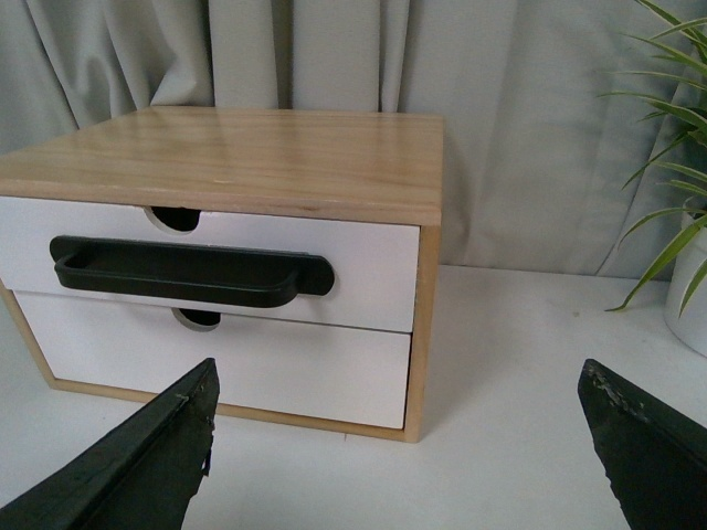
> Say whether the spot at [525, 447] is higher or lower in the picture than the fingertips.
In the picture, the spot at [525, 447] appears lower than the fingertips.
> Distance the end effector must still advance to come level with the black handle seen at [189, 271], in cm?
The black handle seen at [189, 271] is 17.3 cm ahead.
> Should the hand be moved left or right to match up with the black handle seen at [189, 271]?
Easy: left.
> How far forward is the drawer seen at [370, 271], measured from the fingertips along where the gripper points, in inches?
Still 6.5 in.
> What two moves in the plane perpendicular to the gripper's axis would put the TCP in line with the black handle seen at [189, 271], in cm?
To line the gripper up with the black handle seen at [189, 271] in its own frame, it should move 11.6 cm to the left and 7.5 cm down.
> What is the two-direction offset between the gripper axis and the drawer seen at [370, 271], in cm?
To line the gripper up with the drawer seen at [370, 271] in its own frame, it should move 0.2 cm to the right and 7.0 cm down.
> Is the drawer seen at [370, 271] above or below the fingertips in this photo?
In the photo, the drawer seen at [370, 271] is above the fingertips.
